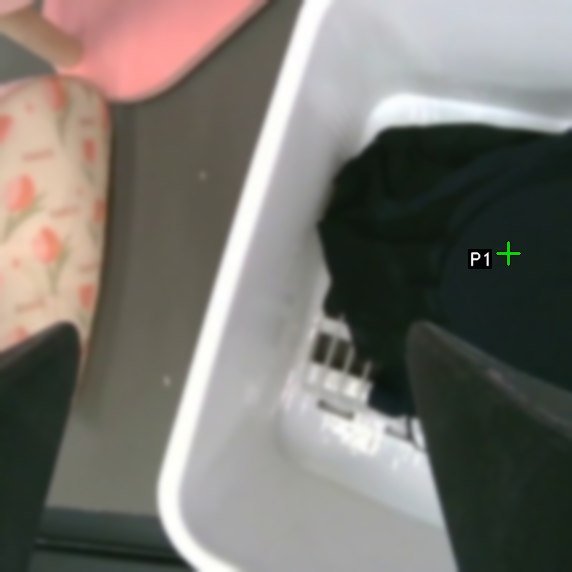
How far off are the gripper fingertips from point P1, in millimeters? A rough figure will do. about 209 millimetres
